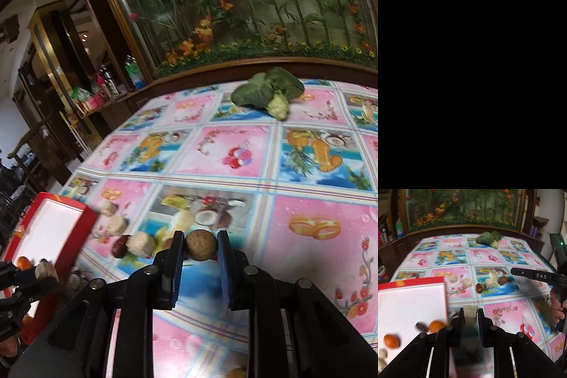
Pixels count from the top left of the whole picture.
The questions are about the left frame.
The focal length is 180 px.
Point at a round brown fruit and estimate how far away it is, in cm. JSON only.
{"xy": [201, 245], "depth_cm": 10.4}
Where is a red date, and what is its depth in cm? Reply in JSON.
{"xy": [119, 247], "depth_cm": 17.7}
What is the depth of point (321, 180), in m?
0.17
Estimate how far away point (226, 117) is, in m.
0.33
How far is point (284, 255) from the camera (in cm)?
13.2
